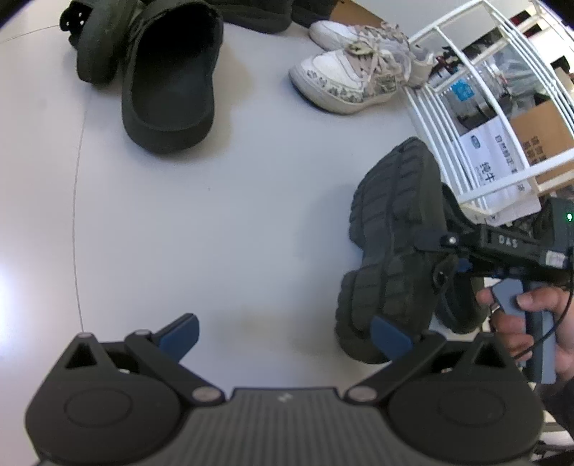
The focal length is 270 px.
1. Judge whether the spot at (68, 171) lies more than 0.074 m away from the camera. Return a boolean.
True
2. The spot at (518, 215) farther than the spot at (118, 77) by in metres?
Approx. 0.351 m.
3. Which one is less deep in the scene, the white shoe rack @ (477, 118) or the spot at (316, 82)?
The spot at (316, 82).
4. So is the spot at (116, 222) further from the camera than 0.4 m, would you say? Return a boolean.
False
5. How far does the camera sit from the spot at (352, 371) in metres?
Approx. 0.261 m.
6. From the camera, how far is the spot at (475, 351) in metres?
Approx. 0.062 m.
